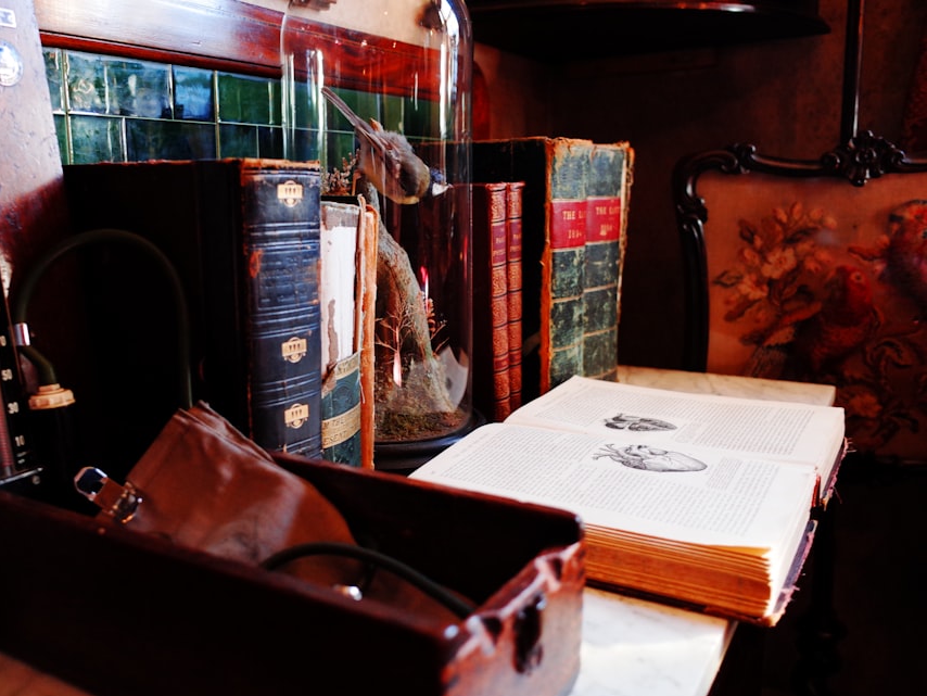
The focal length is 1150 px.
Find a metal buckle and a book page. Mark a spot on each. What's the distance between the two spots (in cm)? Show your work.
Metal buckle: at (109, 494), depth ≈ 53.8 cm
Book page: at (633, 485), depth ≈ 68.0 cm
Offset in the image plane ≈ 27.5 cm
Depth offset = 68.0 - 53.8 = 14.2 cm
Total distance = √(offset in the image plane² + depth offset²) = √(27.5² + 14.2²) = 30.9 cm
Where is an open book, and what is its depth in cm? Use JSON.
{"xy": [665, 484], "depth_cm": 68.2}
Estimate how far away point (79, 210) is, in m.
0.652
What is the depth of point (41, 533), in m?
0.507
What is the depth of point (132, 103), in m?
0.778
